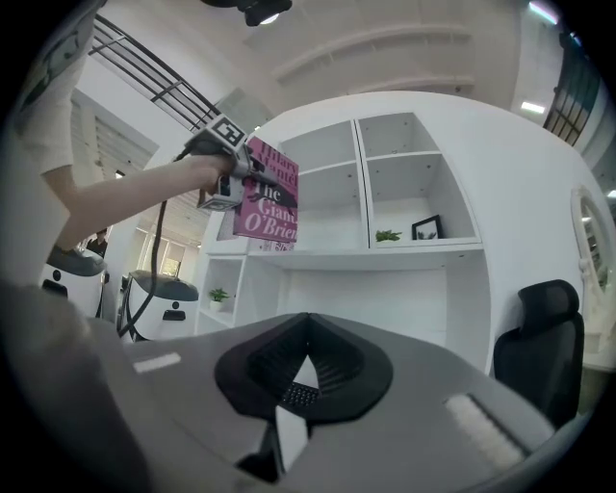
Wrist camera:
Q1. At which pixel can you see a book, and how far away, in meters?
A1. x=268, y=192, 0.310 m

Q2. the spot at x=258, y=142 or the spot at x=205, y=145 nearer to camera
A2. the spot at x=205, y=145

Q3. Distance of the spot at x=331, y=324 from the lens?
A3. 0.090 m

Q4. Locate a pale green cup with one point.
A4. There isn't a pale green cup in this view.

